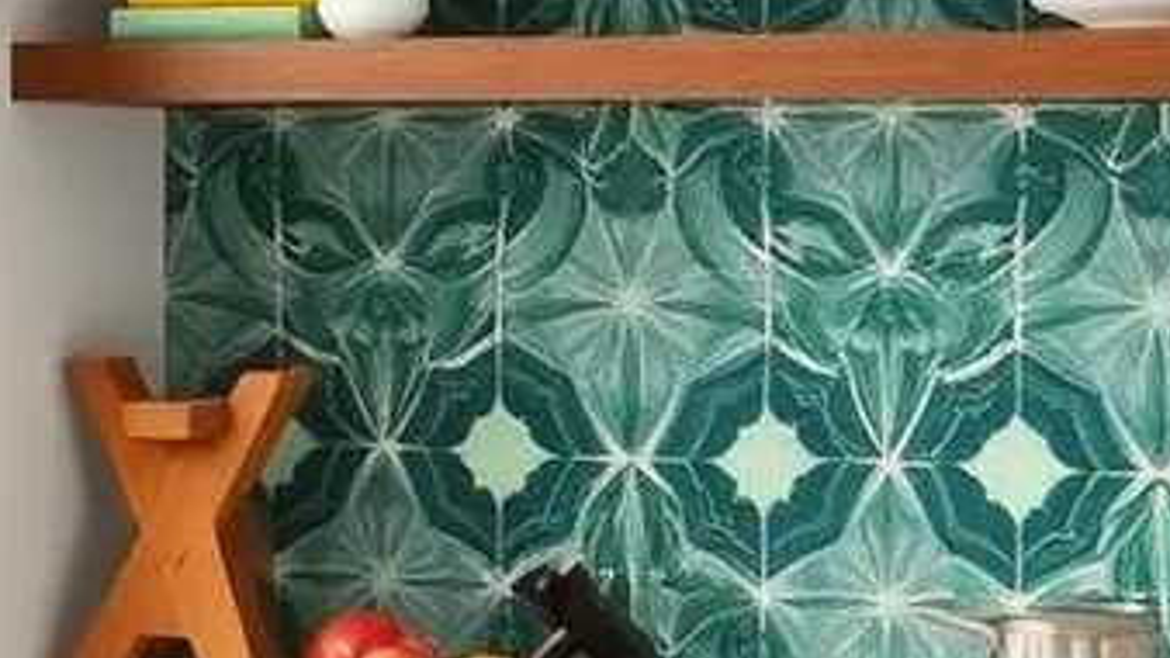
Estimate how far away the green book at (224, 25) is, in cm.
343.2
